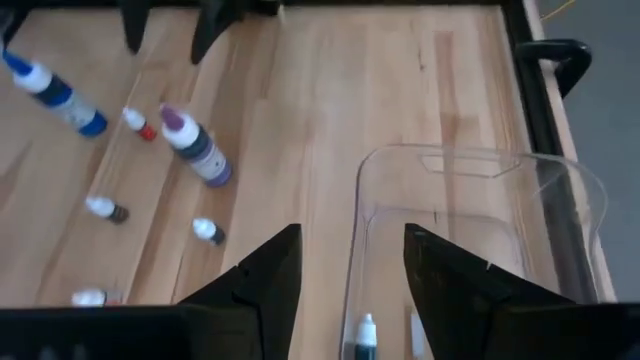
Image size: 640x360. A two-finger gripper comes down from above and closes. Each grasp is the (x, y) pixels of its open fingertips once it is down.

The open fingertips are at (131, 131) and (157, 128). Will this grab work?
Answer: Yes

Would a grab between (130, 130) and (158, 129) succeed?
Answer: Yes

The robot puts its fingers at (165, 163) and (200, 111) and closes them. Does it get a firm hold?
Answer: Yes

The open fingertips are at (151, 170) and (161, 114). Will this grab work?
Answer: No

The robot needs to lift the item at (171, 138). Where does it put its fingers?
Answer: [[162, 155], [210, 121]]

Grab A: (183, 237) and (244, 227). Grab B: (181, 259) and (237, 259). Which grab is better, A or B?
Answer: A

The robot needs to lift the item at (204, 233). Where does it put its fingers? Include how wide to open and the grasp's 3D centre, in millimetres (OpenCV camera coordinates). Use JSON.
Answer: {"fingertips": [[201, 251], [226, 219]], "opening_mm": 39, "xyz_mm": [-111, 54, 325]}

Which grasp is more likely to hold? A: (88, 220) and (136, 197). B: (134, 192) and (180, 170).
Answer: A

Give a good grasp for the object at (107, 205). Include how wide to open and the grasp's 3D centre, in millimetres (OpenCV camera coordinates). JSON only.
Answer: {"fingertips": [[106, 191], [122, 234]], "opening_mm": 59, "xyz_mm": [-222, 33, 339]}

